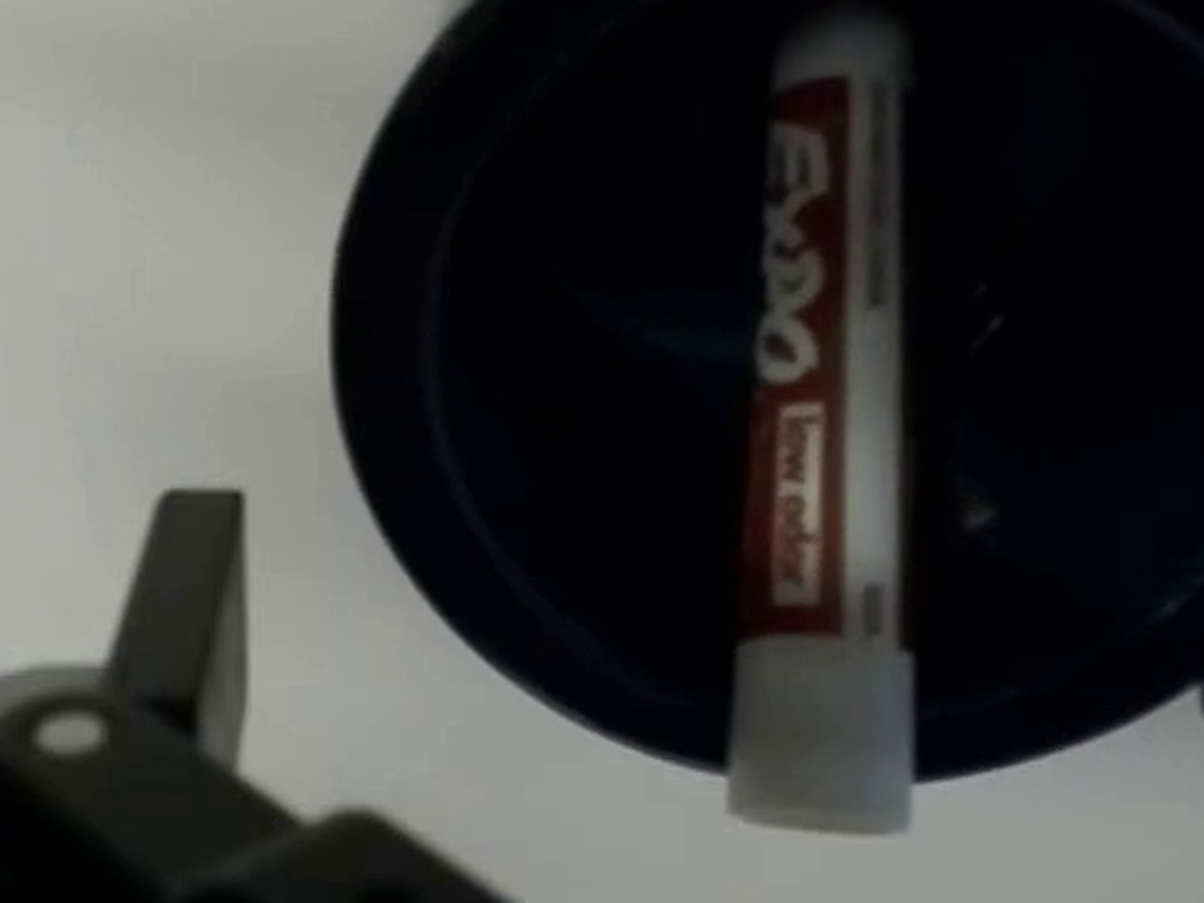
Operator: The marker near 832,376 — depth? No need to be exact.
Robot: 19cm.
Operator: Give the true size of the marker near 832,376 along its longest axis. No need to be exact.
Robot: 9cm.
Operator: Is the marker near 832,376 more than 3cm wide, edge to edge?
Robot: No.
